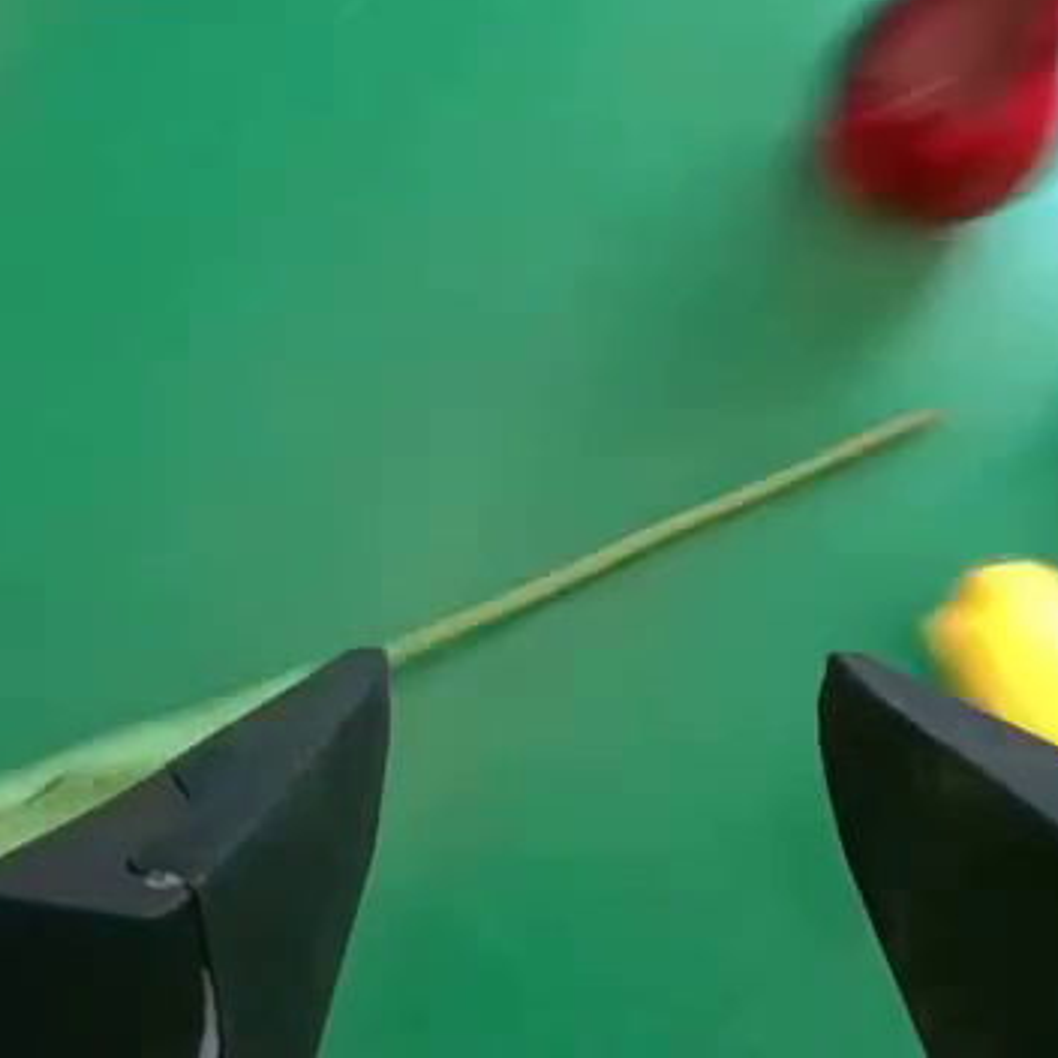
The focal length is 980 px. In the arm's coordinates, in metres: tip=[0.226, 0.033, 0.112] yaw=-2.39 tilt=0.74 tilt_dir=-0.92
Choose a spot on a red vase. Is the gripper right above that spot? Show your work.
Red vase: at (954, 109)
Where the gripper would land: (483, 814)
Offset right in the picture ≈ 0.121 m
Offset up in the picture ≈ 0.176 m
Picture right, in the arm's axes = (cos(yaw), sin(yaw)) = (cos(-2.39), sin(-2.39)) = (-0.731, -0.683)
Picture up, in the arm's axes = (-sin(yaw), cos(yaw)) = (0.683, -0.731)
Move = offset right × picture right + offset up × picture up = 0.121 × (-0.731, -0.683) + 0.176 × (0.683, -0.731) = (0.032, -0.211) m
Target = tip + move = (0.226, 0.033) + (0.032, -0.211) = (0.258, -0.178) m
Distance to move = √(0.032² + (-0.211)²) = 0.213 m
Lined up (within 0.02 m)? 0.213 ≥ 0.02, so no
